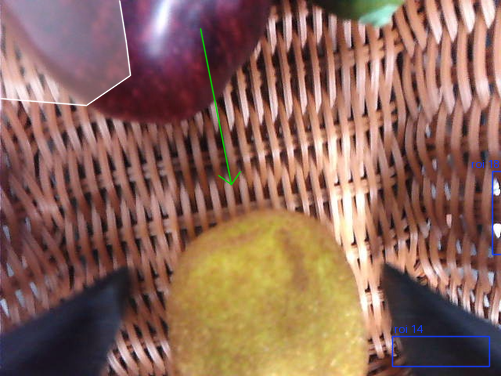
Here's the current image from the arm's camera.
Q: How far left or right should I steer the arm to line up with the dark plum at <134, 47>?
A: left by 2.5 cm
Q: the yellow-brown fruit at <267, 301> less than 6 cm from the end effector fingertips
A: yes
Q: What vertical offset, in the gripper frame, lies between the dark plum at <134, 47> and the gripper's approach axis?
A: up by 7.2 cm
